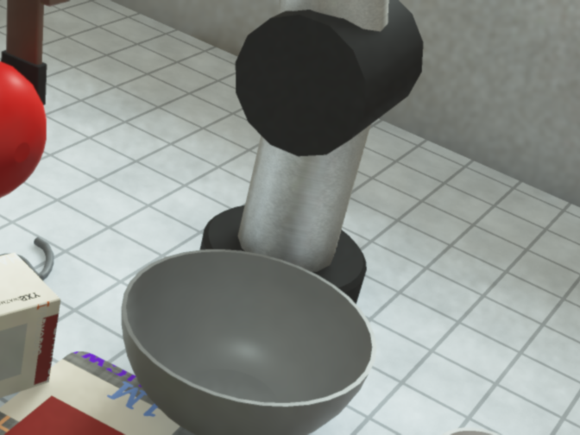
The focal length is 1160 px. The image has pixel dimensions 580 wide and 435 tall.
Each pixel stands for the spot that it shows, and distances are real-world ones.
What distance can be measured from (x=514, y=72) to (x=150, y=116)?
383 mm

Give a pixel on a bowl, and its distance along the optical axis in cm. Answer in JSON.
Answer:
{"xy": [244, 343], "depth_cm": 87.3}

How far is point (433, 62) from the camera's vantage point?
4.153 feet

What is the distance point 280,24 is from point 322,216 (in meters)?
0.163

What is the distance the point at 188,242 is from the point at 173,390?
29.0 cm

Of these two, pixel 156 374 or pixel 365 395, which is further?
pixel 365 395

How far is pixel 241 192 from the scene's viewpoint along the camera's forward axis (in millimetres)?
1106

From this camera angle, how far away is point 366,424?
84.7cm

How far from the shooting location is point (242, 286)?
0.876 meters

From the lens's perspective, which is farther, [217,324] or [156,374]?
[217,324]

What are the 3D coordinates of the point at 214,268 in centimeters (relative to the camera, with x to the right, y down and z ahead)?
(-5.6, 3.8, 86.7)

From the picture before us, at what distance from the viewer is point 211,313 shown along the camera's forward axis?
2.859ft

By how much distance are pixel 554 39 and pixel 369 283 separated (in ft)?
1.172

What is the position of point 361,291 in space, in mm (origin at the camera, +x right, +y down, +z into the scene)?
(61, 63, 1001)

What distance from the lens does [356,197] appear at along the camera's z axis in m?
1.148

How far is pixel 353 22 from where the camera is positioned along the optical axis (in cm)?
83.9

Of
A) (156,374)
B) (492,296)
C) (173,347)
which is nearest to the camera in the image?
(156,374)

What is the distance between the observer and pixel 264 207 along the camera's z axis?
3.015ft
